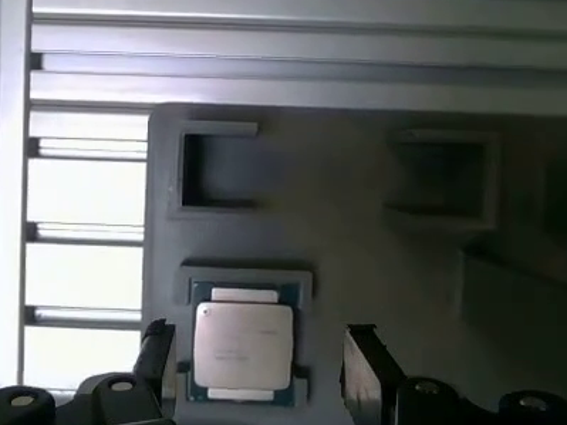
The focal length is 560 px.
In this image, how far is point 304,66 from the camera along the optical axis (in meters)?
0.256

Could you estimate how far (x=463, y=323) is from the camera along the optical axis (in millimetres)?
269

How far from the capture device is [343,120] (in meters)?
0.256

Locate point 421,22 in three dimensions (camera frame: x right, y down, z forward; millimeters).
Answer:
(62, -87, 259)

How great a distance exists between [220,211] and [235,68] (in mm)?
67

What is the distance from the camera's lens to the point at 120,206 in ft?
0.833

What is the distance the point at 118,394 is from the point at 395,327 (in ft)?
0.586

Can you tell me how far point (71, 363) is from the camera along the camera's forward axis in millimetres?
259

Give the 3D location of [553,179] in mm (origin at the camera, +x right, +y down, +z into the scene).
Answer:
(120, -15, 265)

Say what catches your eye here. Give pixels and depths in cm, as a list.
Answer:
- cpu (243, 347): 24.4 cm
- grey fixture (373, 267): 26.2 cm

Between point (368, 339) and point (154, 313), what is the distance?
13.1 centimetres

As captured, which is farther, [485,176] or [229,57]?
[229,57]

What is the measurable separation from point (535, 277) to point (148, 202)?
156 millimetres

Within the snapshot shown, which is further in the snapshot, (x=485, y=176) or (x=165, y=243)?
(x=165, y=243)

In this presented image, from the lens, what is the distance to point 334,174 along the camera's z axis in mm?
256

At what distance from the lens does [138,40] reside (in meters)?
0.247

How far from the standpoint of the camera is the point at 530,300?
0.690 feet

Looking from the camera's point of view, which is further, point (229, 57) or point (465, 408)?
point (229, 57)
